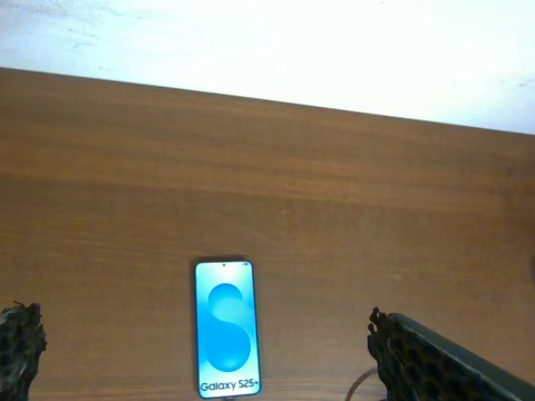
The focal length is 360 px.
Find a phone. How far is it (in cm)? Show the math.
Pixel: (227, 333)
Opposite edges: (196, 330), (256, 328)
Apparent size = √((256 − 196)² + (330 − 328)²) = 60 px
Physical size ≈ 7.4 cm
Depth = focal length × physical size ÷ apparent size = 360 × 7.4 ÷ 60 = 44.4 cm
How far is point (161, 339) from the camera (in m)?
0.433
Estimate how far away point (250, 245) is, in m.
0.481
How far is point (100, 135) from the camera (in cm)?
48.6
